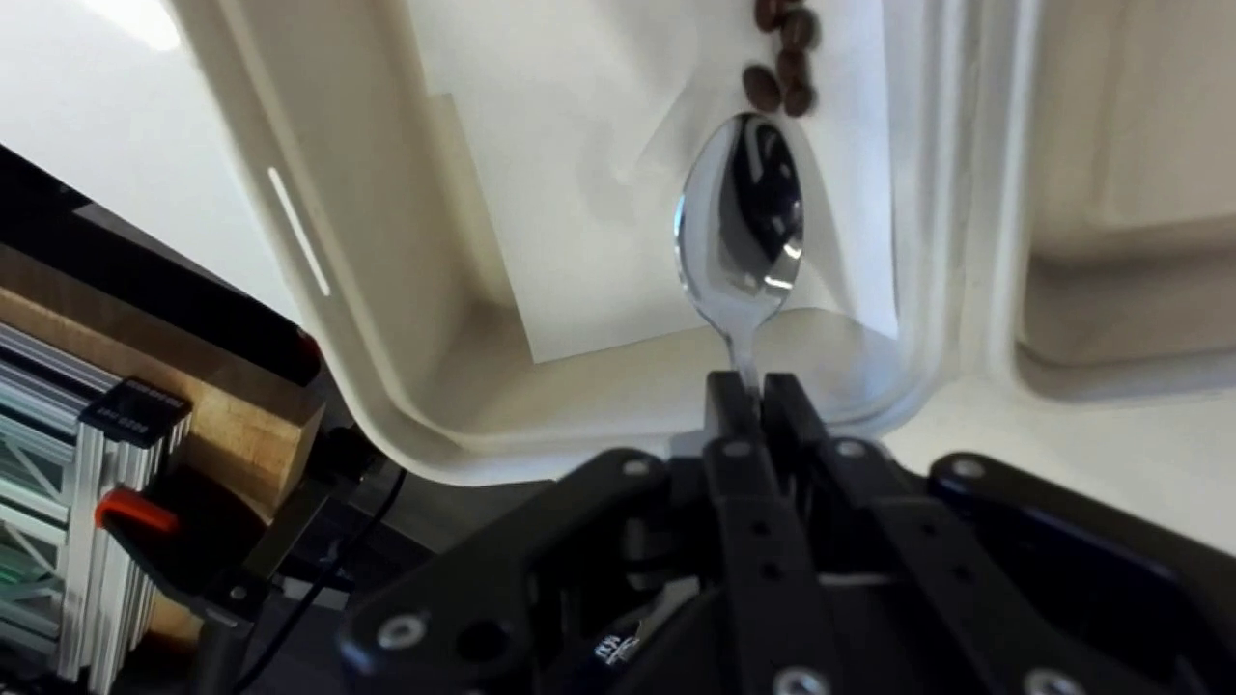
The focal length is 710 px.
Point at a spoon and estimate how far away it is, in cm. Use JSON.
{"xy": [743, 237], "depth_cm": 17.6}
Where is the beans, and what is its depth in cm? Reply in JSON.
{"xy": [795, 67], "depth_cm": 17.7}
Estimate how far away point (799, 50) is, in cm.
17.5
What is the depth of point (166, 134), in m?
0.214
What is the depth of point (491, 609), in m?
0.088
